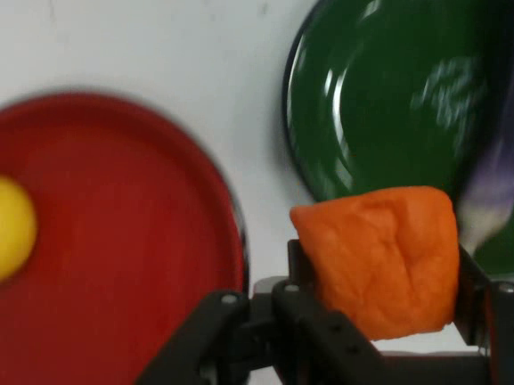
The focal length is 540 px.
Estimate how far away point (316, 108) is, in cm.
34.2
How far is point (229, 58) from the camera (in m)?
0.370
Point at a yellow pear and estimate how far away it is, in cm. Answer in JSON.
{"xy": [13, 229], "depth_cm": 34.1}
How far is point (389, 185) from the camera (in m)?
0.336
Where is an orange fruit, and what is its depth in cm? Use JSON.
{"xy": [382, 261], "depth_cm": 15.2}
